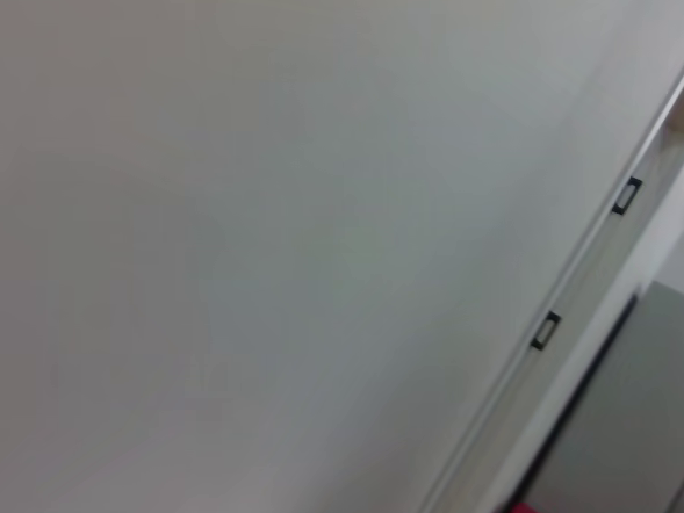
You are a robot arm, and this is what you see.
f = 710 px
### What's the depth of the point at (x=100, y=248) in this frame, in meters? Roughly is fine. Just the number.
0.34

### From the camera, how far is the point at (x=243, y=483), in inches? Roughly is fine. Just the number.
23

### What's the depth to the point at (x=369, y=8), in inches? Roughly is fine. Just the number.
17

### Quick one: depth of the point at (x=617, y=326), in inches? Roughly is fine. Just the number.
91

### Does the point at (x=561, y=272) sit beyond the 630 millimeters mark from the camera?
yep

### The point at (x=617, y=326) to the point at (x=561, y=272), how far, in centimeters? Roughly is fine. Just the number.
118

